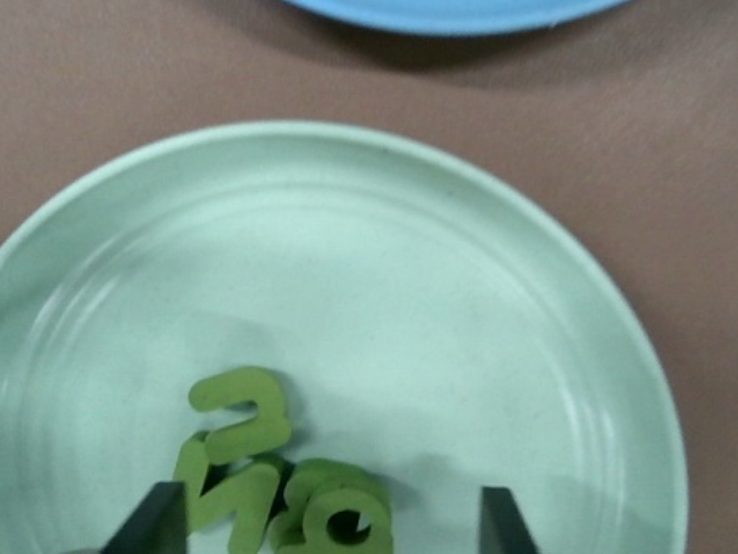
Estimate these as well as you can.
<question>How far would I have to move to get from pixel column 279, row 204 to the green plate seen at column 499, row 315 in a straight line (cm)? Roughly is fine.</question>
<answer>About 6 centimetres.</answer>
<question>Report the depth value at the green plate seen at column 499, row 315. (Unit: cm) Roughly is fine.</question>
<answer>It's roughly 17 centimetres from the lens.</answer>
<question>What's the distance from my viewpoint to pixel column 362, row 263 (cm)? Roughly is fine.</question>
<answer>Looks like 17 centimetres.</answer>
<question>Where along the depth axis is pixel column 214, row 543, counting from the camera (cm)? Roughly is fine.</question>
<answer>Close to 18 centimetres.</answer>
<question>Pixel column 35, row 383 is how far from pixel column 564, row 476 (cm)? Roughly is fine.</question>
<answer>They're about 15 centimetres apart.</answer>
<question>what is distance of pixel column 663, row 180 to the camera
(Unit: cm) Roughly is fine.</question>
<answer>It's roughly 16 centimetres from the lens.</answer>
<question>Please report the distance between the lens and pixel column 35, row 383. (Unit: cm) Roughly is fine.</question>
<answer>The depth is 17 centimetres.</answer>
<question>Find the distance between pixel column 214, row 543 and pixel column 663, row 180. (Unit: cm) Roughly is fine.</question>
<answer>It's about 16 centimetres.</answer>
